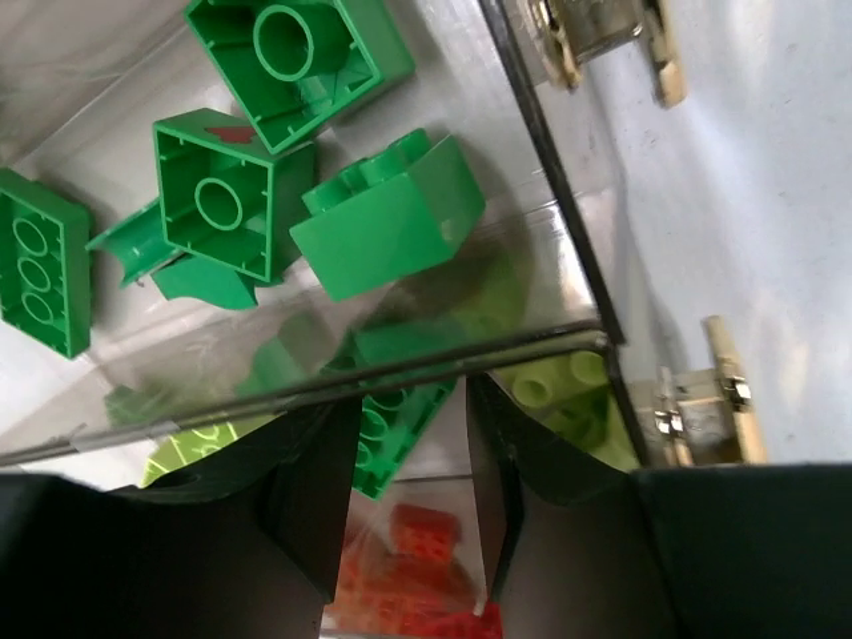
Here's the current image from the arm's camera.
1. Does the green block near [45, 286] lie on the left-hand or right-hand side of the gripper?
left
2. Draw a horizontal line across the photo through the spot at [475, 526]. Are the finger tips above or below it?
above
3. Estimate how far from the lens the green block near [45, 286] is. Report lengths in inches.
~7.3 inches
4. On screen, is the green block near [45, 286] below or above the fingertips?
above
